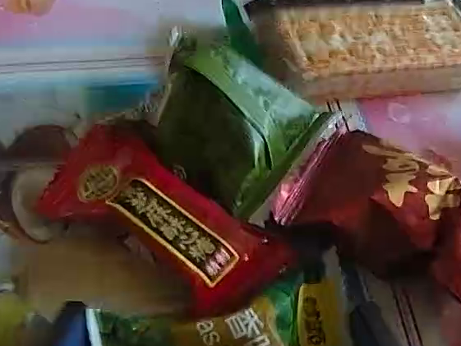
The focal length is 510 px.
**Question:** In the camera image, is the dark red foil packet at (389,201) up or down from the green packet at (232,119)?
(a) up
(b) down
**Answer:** (b) down

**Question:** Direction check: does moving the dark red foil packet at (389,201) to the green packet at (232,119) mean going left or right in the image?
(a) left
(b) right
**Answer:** (a) left

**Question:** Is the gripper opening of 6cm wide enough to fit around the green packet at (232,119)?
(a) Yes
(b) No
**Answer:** (a) Yes

